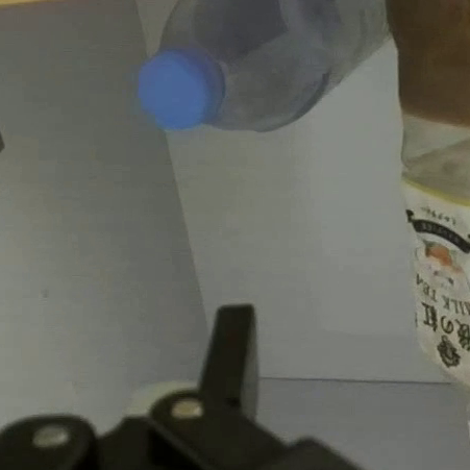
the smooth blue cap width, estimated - 1.3 in
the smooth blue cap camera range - 11.5 in
